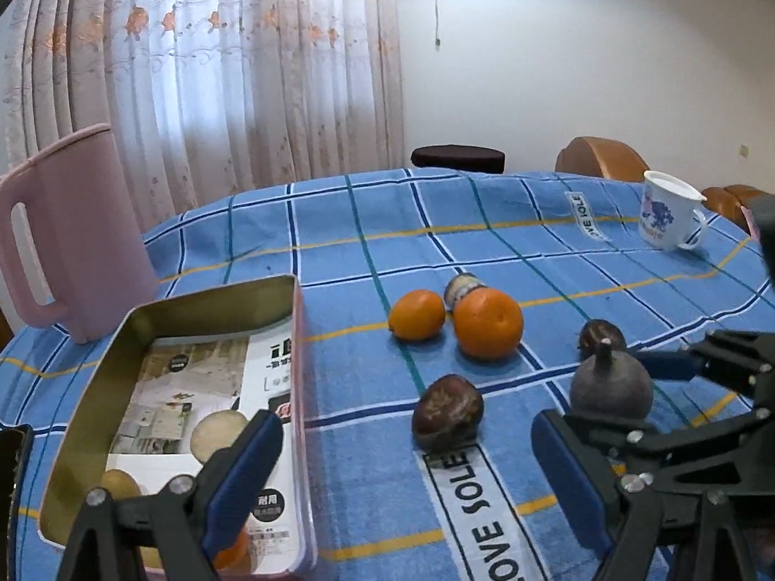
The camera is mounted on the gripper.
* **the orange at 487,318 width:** 4.6 centimeters.
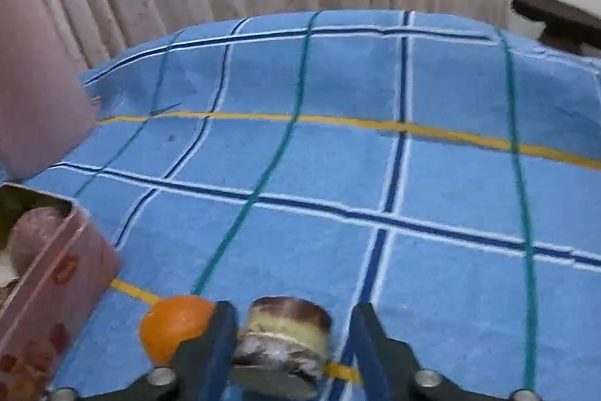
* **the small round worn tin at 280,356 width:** 3.0 centimeters.
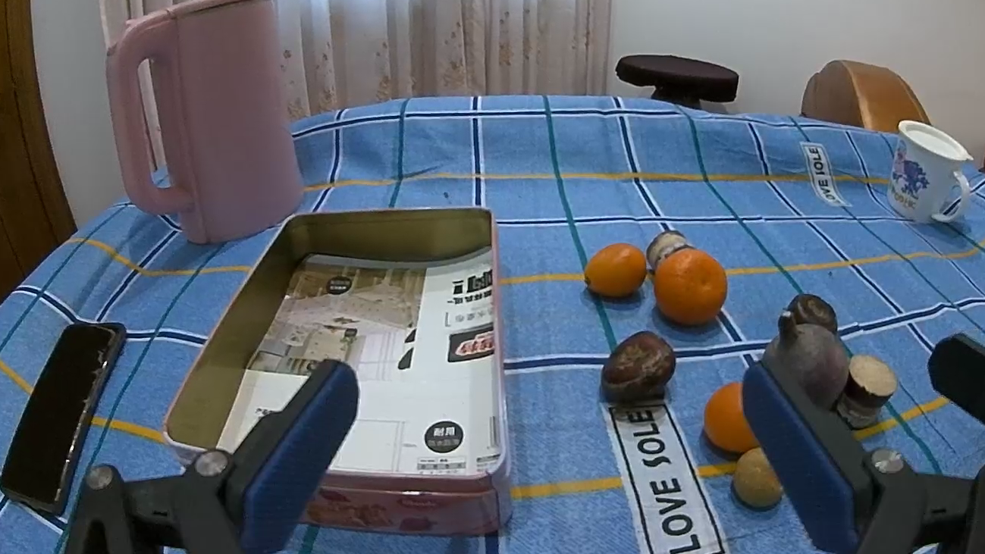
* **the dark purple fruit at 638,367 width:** 3.7 centimeters.
